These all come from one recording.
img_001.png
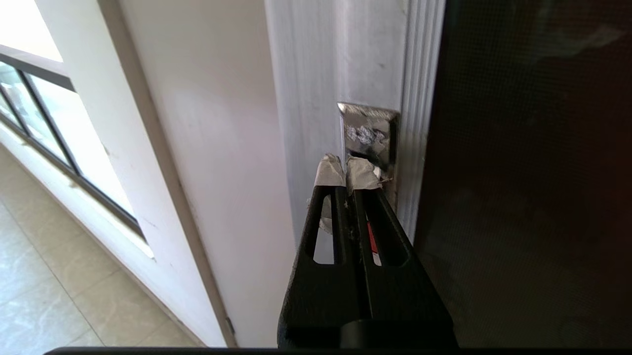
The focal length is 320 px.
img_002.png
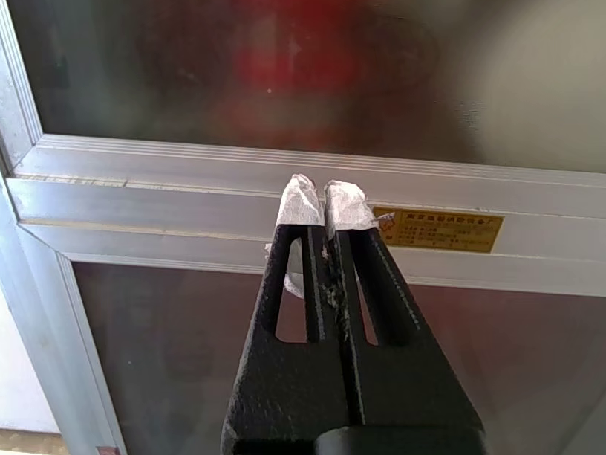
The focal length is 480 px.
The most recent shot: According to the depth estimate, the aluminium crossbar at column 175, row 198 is 33.4 centimeters from the camera.
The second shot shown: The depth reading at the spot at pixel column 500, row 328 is 41.6 centimeters.
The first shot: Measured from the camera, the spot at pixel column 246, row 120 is 49.7 centimeters away.
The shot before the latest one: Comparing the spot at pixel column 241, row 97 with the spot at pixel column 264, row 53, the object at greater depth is the spot at pixel column 241, row 97.
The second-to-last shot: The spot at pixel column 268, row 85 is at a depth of 43.5 centimeters.
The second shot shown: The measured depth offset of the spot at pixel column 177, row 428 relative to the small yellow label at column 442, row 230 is 17.9 centimeters.
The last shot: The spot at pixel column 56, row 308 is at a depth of 40.2 centimeters.
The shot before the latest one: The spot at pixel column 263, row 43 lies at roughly 40.4 centimeters from the camera.
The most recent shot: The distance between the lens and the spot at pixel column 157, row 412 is 50.5 centimeters.
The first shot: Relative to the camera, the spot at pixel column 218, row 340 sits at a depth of 130.3 centimeters.
